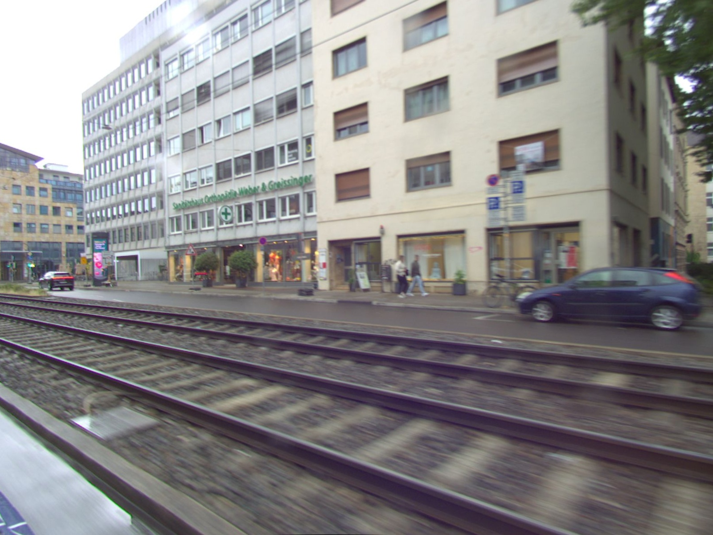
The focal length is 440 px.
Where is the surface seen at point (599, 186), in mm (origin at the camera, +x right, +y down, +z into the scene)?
(8566, -2780, 16186)

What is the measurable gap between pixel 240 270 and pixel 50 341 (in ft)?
62.8

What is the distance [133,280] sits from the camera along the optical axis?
167ft

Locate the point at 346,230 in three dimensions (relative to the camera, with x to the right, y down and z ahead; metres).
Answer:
(-0.53, -1.87, 23.23)

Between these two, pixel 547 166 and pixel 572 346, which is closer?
pixel 572 346

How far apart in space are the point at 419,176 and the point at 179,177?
2348 centimetres

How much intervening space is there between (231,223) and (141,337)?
22421 millimetres

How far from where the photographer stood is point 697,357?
6.73 metres

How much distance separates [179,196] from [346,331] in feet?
101

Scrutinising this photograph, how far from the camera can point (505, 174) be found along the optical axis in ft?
48.7

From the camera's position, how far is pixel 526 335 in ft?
31.6

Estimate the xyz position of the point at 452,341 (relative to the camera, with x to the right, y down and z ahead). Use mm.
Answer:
(1787, 1350, 8412)

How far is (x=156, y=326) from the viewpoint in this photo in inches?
481

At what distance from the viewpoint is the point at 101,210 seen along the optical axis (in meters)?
62.5

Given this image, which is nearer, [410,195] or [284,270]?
[410,195]

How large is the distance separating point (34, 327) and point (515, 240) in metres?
20.2

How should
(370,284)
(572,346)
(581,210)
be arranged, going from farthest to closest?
(370,284), (581,210), (572,346)

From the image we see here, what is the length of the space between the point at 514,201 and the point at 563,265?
174 inches

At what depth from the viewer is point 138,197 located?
182ft

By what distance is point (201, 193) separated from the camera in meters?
34.2

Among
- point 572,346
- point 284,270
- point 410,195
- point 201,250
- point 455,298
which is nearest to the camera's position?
point 572,346

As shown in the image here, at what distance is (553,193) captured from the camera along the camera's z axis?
17106 millimetres

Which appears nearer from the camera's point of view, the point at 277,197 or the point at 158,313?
the point at 158,313
